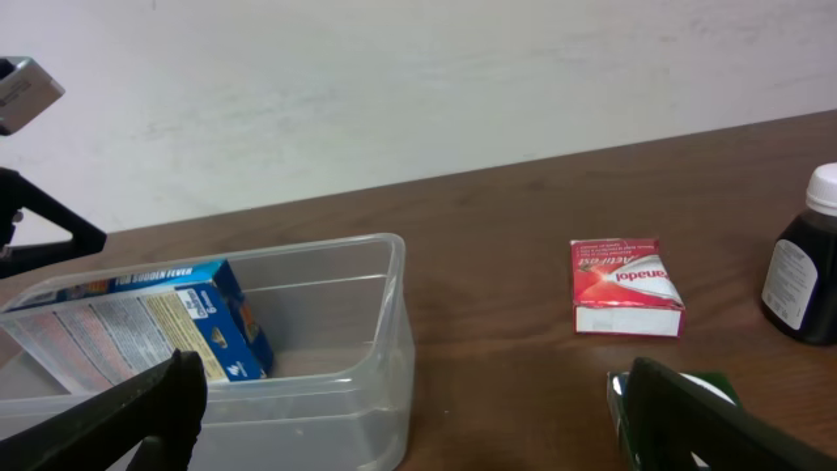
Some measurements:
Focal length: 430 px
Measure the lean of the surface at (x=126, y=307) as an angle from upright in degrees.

3

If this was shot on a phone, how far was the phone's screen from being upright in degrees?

30

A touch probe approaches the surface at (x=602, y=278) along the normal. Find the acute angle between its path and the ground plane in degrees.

82

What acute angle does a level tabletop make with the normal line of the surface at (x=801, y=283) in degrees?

5

